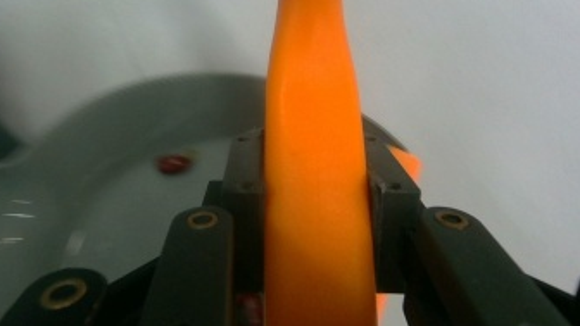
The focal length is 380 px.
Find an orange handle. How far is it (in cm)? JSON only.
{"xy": [320, 278], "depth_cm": 7.4}
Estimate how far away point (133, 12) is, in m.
0.22
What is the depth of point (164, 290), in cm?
5.4
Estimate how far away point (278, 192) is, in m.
0.08
